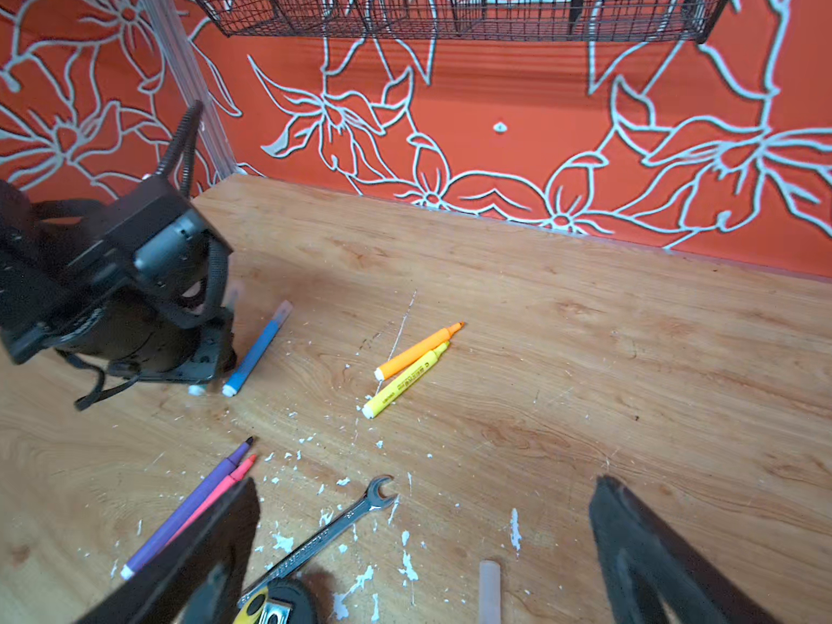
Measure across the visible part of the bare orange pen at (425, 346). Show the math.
Actual size: about 12.2 cm
Endpoints: (376, 377), (463, 324)
Apparent size = sqrt((463 - 376)^2 + (377 - 324)^2) = 102 px
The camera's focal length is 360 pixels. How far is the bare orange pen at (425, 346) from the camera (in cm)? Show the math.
Depth = focal length * actual size / apparent size = 360 * 12.2 / 102 = 43.1 cm
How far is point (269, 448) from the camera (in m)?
0.362
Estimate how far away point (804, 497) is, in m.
0.302
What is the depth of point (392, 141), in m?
0.647
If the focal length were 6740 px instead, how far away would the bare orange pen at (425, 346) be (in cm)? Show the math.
Depth = focal length * actual size / apparent size = 6740 * 12.2 / 102 = 806.2 cm
